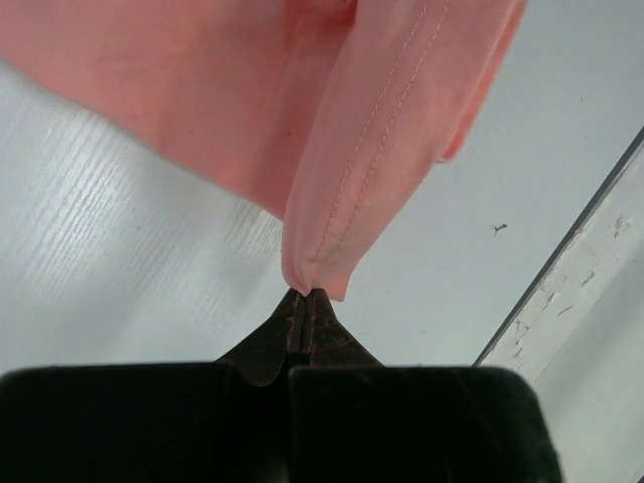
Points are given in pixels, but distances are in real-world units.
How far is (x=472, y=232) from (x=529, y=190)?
0.060 m

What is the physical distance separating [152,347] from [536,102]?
32.0cm

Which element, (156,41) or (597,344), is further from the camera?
(597,344)

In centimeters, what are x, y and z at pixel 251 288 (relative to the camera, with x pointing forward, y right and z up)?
(26.0, -4.9, -2.7)

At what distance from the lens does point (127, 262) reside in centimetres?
22.6

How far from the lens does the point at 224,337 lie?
0.265 metres

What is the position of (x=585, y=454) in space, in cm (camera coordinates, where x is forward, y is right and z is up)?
(50.9, 34.0, -27.1)

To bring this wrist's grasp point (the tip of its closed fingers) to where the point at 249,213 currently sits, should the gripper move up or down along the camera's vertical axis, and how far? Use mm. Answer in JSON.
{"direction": "up", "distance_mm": 37}

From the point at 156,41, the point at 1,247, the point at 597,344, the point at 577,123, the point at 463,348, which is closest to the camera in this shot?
the point at 156,41

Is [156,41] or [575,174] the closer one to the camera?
[156,41]

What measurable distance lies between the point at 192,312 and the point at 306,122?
14.0 cm

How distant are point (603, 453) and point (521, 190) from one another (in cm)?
44.8

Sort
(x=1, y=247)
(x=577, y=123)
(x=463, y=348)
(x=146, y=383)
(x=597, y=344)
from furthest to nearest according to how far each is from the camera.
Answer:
(x=597, y=344)
(x=463, y=348)
(x=577, y=123)
(x=1, y=247)
(x=146, y=383)

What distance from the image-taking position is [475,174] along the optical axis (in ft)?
0.959

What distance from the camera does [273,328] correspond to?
0.099 metres

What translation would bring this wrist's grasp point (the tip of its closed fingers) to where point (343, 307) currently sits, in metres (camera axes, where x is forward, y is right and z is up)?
(0.142, 0.020, -0.028)

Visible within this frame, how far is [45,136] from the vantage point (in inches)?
7.60

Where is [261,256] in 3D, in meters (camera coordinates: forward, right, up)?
(0.255, -0.041, -0.006)

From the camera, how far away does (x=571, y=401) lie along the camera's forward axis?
1.484 feet

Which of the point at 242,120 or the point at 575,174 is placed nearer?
the point at 242,120

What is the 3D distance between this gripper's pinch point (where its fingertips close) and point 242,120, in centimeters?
10.6

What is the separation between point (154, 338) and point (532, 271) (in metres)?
0.312

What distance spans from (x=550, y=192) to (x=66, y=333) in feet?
1.198

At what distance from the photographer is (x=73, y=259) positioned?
216 millimetres

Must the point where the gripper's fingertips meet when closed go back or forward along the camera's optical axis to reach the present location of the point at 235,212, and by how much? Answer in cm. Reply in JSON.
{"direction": "forward", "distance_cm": 9.0}

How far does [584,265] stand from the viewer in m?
0.366

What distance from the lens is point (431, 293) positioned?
0.316 meters
